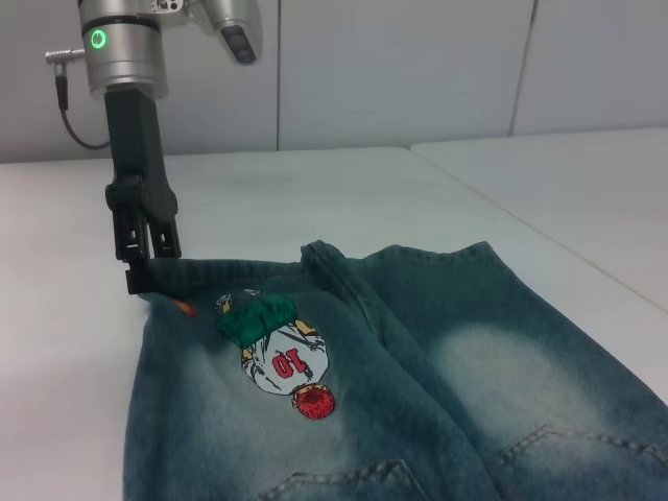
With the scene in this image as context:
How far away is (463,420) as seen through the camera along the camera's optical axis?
394mm

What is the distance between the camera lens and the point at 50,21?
0.730 m

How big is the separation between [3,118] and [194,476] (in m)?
0.596

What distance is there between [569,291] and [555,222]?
0.165 metres

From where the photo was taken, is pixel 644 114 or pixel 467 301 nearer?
pixel 467 301

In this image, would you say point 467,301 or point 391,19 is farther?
point 391,19

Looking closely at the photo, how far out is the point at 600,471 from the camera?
0.364 meters

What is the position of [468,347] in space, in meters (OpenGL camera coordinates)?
(0.095, -0.071, -0.472)

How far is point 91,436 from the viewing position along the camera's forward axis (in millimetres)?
373

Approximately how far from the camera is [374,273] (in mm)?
531

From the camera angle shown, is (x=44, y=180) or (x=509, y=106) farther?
(x=509, y=106)

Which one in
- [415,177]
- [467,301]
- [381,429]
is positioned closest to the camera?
[381,429]

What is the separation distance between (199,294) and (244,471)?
19.0 cm

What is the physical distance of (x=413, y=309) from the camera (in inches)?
19.99

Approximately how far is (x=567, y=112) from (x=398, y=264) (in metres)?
0.628

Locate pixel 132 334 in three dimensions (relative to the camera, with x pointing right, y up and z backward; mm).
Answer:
(-154, -61, -468)

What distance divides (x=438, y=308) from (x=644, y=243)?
0.295 meters

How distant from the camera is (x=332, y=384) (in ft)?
1.363

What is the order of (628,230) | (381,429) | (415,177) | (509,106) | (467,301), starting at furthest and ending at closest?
(509,106), (415,177), (628,230), (467,301), (381,429)

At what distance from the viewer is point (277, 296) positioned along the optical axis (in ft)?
1.599

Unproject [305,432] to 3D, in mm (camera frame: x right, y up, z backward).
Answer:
(-21, -109, -382)

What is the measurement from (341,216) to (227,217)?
0.124 metres

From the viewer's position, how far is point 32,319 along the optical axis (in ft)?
1.567
